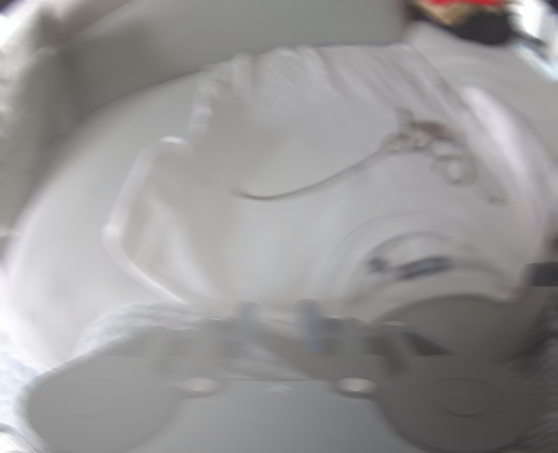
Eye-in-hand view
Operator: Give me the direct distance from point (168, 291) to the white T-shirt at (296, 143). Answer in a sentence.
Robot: The straight-line distance between point (168, 291) and the white T-shirt at (296, 143) is 0.194 m.
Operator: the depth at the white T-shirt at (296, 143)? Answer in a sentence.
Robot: In this image, the depth of the white T-shirt at (296, 143) is roughly 0.276 m.
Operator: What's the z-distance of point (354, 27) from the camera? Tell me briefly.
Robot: Looking through the camera, point (354, 27) is about 0.452 m away.
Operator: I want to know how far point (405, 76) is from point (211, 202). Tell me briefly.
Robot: Point (405, 76) and point (211, 202) sit about 0.391 m from each other.
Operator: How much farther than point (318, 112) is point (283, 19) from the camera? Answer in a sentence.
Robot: The depth of point (283, 19) minus the depth of point (318, 112) comes out to 0.138 m.
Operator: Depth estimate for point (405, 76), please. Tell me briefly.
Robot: From the lens, point (405, 76) is about 0.371 m away.
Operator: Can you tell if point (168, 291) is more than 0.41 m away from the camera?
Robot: No
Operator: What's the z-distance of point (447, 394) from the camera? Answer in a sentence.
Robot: The estimated depth of point (447, 394) from the camera is 0.046 m.
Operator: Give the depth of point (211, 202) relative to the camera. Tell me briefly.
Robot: Point (211, 202) sits 0.230 m from the camera.
